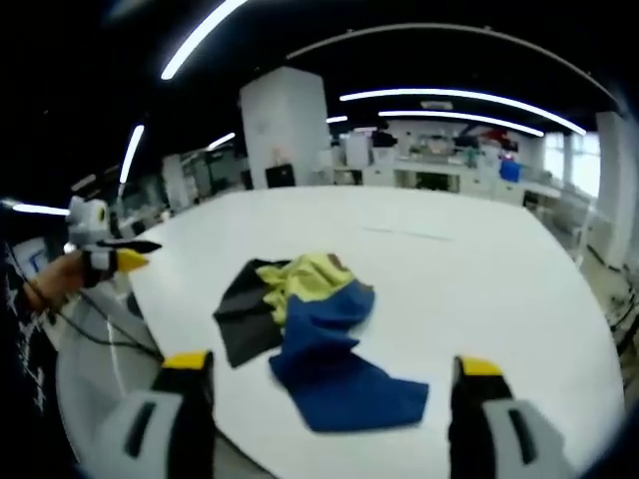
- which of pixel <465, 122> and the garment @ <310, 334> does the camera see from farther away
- Pixel <465, 122>
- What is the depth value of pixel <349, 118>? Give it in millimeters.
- About 4975 millimeters
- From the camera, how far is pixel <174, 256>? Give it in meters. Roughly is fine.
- About 0.60 meters
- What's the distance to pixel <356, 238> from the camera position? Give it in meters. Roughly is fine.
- About 0.55 meters
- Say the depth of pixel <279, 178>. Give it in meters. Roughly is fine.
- About 2.71 meters
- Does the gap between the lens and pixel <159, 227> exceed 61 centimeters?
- Yes
